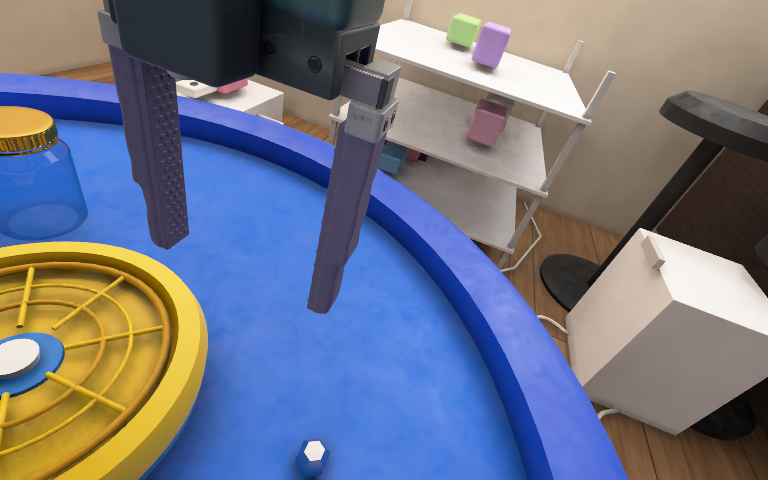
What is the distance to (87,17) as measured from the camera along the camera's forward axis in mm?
2386

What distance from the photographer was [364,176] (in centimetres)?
14.1

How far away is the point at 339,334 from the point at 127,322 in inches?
8.39

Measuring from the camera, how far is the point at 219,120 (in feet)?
2.307

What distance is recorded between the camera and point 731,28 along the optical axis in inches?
69.15

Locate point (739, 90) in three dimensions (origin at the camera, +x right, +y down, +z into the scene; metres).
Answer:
(1.762, -0.741, 1.869)

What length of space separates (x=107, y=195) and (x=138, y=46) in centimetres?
54.4

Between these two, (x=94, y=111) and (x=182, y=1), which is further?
(x=94, y=111)

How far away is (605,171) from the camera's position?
2.256 metres

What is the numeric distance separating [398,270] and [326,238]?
40.6 centimetres

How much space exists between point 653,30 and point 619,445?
1.883 m

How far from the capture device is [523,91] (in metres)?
1.401

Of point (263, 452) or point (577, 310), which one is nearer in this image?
point (263, 452)

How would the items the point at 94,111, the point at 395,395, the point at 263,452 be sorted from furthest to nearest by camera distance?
the point at 94,111 > the point at 395,395 > the point at 263,452

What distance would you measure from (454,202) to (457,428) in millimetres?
1545

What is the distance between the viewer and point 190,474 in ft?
1.013

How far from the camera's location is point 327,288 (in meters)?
0.180

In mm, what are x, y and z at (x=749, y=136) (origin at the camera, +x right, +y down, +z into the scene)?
(1149, -325, 1185)

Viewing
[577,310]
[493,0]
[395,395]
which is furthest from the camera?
[493,0]

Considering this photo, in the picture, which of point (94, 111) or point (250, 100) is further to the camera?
point (250, 100)

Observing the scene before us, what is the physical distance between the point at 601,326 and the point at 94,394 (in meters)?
1.507

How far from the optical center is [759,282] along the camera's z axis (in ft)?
4.876

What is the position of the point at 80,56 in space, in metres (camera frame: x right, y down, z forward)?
(-1.959, -1.184, 2.434)
